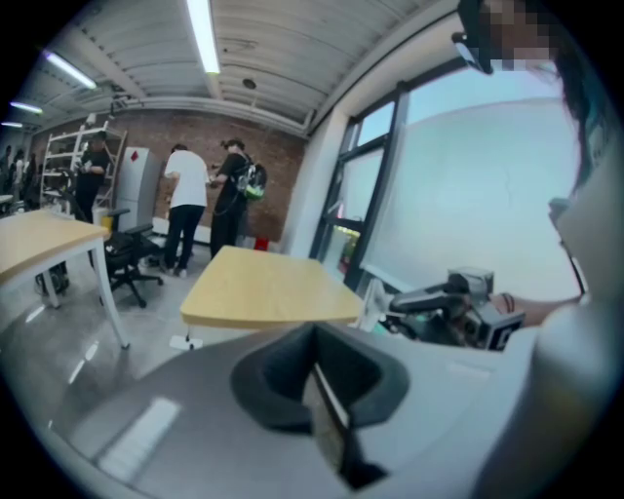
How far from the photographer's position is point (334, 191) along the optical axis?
1.92 m

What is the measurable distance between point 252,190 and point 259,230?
1323 millimetres

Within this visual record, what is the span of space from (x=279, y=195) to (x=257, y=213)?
0.57m

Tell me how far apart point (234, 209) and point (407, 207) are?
1.85m

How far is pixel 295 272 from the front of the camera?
2.444 feet

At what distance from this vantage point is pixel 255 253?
33.77 inches

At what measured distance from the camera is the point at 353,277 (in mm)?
1216

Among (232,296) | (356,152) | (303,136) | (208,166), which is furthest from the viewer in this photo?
(303,136)

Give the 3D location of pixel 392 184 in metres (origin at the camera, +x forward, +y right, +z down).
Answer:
(1.075, 0.653, -0.535)

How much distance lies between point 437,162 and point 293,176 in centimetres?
261.8

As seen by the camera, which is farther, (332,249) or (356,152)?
(332,249)

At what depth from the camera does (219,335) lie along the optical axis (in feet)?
3.10

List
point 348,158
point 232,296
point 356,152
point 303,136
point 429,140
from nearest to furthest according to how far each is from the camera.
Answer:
1. point 232,296
2. point 429,140
3. point 356,152
4. point 348,158
5. point 303,136

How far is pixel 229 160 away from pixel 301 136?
186.3 cm

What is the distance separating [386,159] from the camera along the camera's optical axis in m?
1.02

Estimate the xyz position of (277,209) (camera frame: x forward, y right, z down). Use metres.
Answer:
(2.909, -0.738, -0.825)

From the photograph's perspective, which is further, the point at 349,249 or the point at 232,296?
the point at 349,249

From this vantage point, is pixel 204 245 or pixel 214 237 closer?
pixel 214 237

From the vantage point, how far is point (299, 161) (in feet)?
9.16

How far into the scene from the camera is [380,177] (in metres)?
1.06

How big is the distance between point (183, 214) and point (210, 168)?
1.68 meters

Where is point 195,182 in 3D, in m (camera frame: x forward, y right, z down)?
(1.157, -1.171, -0.662)

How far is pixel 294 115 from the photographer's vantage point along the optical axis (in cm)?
230.8
